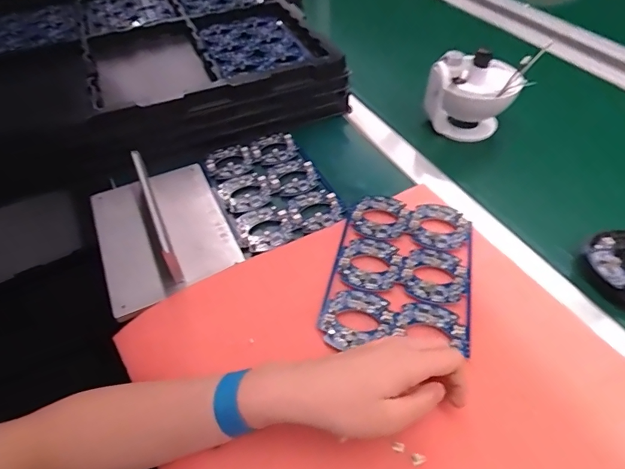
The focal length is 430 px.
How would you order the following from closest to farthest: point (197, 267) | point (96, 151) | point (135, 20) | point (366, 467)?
point (366, 467) < point (197, 267) < point (96, 151) < point (135, 20)

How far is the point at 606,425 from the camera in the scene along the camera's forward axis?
35.0 centimetres

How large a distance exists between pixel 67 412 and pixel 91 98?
0.398 m

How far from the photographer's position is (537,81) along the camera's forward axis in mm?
569

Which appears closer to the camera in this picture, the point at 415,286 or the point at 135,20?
the point at 415,286

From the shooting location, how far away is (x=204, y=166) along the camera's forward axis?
0.580 meters

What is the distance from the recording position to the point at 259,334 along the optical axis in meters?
0.406

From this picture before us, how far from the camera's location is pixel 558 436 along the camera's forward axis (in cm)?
33.7

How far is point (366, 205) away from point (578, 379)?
0.267 meters

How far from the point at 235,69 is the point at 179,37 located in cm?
15.5

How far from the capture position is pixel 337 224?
0.495 meters

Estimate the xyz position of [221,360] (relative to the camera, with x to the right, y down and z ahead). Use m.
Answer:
(-0.084, 0.116, 0.398)

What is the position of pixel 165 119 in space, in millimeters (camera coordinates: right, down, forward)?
(-187, -146, 547)

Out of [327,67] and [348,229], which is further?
[327,67]

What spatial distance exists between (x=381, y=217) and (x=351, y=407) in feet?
0.812

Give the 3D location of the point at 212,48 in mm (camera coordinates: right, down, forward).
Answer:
(-159, -294, 682)

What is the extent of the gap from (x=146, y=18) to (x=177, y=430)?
0.731 metres

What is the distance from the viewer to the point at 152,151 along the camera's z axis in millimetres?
568

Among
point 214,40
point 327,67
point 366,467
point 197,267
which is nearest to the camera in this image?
point 366,467

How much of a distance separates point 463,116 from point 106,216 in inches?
19.40

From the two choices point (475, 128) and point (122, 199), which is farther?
point (475, 128)

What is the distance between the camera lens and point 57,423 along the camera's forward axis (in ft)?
1.076

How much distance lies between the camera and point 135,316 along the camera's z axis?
0.429 meters
